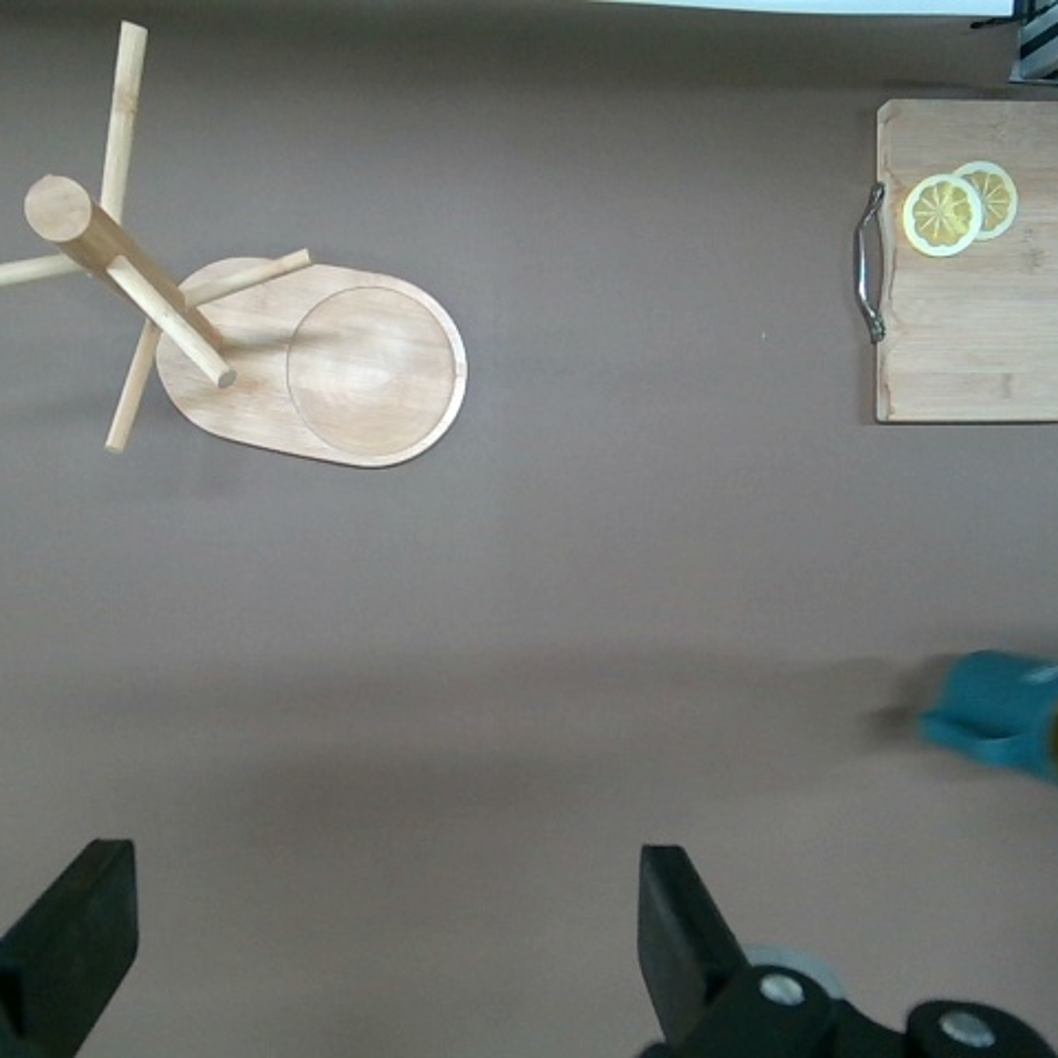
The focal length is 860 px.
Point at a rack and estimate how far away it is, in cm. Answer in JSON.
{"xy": [320, 364], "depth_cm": 60.6}
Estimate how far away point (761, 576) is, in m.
0.651
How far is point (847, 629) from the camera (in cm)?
66.0
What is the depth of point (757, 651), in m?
0.654
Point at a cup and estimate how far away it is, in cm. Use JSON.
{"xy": [1010, 710], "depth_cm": 58.9}
